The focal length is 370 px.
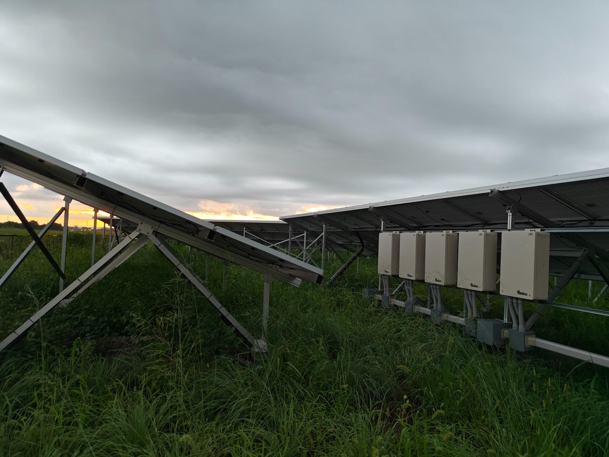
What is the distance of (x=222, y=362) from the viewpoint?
11.5ft

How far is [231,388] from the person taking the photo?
2951mm

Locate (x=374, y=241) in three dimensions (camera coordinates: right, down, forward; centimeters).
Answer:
(160, 30, 847)

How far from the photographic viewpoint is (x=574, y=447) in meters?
2.26

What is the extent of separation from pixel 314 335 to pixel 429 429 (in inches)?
69.6

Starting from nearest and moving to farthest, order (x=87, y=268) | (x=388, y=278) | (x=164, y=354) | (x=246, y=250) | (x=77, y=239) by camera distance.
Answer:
(x=164, y=354) → (x=246, y=250) → (x=388, y=278) → (x=87, y=268) → (x=77, y=239)

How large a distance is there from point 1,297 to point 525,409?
22.3ft

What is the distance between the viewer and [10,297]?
5.41 m

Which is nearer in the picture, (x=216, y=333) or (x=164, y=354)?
(x=164, y=354)

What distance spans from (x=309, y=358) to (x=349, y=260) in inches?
212

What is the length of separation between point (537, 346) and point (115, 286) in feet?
21.9

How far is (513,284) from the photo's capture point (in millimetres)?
4117

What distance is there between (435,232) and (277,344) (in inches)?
113

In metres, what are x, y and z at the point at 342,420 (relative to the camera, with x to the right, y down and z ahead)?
(0.28, 1.43, 2.75)

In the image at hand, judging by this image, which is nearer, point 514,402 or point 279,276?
point 514,402

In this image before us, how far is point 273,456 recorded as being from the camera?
7.69 ft

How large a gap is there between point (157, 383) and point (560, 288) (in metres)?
4.42

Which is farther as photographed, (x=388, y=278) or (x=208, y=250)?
(x=388, y=278)

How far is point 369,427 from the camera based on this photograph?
9.27 ft

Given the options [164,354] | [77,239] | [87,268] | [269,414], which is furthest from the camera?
[77,239]

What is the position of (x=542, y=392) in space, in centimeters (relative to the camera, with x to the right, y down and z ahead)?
(210, 144, 324)

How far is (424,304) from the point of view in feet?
24.7

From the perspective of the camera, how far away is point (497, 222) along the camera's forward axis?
5.55 m
